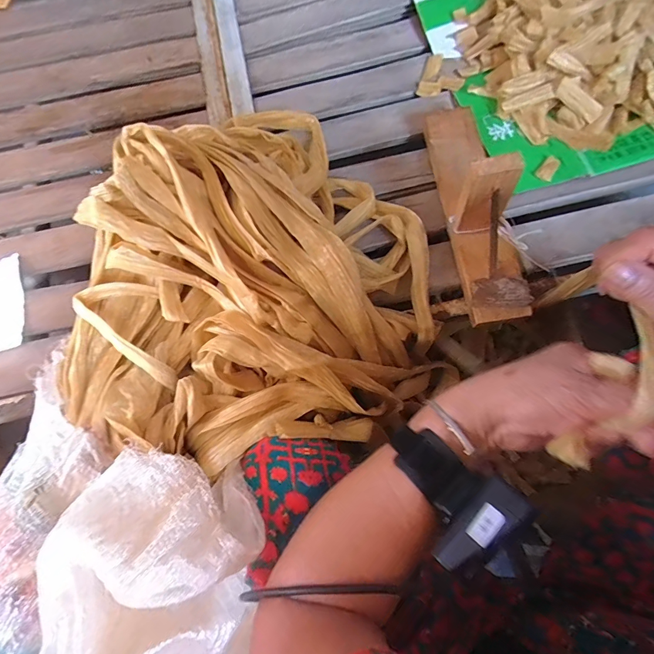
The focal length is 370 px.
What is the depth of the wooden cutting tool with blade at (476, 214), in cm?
39.0
